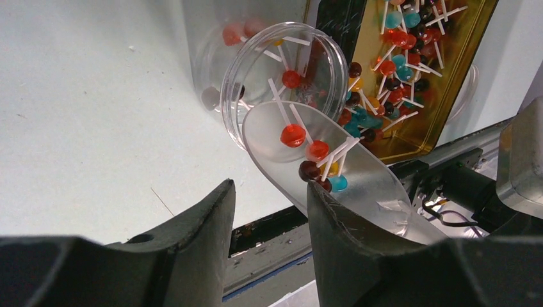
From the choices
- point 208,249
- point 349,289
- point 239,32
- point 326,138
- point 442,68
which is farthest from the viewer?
point 442,68

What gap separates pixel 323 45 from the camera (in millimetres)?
178

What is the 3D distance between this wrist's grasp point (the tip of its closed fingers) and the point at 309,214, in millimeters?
27

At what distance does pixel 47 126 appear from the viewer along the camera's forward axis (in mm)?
155

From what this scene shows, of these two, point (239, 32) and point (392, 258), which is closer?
point (392, 258)

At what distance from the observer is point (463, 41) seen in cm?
27.1

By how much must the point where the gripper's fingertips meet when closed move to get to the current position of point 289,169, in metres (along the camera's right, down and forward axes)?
(0.012, -0.009, 0.008)

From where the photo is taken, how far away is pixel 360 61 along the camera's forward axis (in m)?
0.259

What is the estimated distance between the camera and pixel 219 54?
18.9 cm

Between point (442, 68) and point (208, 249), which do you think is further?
point (442, 68)

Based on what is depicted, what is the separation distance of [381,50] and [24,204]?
0.306 m

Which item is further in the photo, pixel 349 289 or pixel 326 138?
pixel 326 138

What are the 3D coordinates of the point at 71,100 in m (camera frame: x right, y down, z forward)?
(-0.115, -0.031, 0.156)

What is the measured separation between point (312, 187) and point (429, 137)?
238 mm

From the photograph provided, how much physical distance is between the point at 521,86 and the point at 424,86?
1.176 feet

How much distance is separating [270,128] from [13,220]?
0.546ft

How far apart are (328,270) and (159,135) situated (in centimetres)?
14.9

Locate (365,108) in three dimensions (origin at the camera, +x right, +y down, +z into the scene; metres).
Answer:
(0.093, -0.046, 0.277)

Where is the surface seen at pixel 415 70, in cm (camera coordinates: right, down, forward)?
(14.7, -8.7, 28.4)

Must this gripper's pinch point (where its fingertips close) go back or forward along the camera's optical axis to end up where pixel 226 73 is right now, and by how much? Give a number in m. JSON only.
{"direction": "forward", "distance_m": 0.043}

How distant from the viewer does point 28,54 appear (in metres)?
0.138

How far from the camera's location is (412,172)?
1.386 feet

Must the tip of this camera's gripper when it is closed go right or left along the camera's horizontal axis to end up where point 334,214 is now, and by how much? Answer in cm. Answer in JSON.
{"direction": "right", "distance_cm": 2.4}

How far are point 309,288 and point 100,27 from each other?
390 millimetres

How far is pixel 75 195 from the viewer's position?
0.587 feet

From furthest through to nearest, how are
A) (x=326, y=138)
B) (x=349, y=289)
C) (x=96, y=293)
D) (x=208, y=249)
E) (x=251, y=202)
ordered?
(x=251, y=202), (x=326, y=138), (x=208, y=249), (x=349, y=289), (x=96, y=293)

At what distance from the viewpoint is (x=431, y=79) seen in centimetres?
30.0
